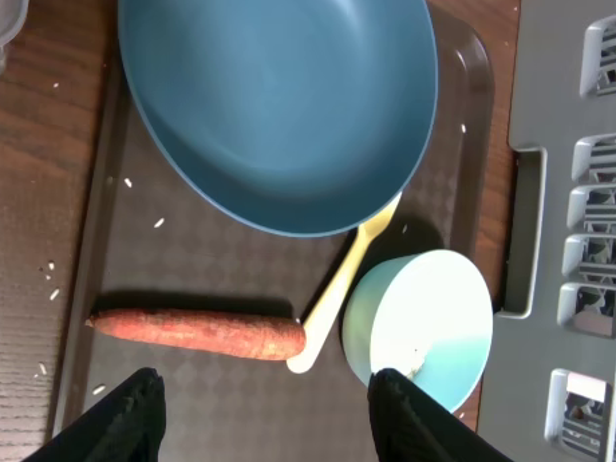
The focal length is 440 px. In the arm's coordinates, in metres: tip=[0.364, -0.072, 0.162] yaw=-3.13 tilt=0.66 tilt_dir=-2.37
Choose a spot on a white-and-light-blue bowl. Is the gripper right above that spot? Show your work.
White-and-light-blue bowl: pixel (419, 296)
Where the gripper would land: (115, 290)
Error right in the picture: about 0.226 m
Error up in the picture: about -0.017 m
Picture right, in the arm's axes = (cos(yaw), sin(yaw)) = (cos(-3.13), sin(-3.13)) = (-1.000, -0.012)
Picture up, in the arm's axes = (-sin(yaw), cos(yaw)) = (0.012, -1.000)
Move = error right * picture right + error up * picture up = 0.226 * (-1.000, -0.012) + (-0.017) * (0.012, -1.000) = (-0.226, 0.014) m
New position = tip + move = (0.364, -0.072) + (-0.226, 0.014) = (0.138, -0.058) m
Distance to move = sqrt((-0.226)^2 + 0.014^2) = 0.226 m
Lined up (within 0.02 m)? 0.226 >= 0.02, so no
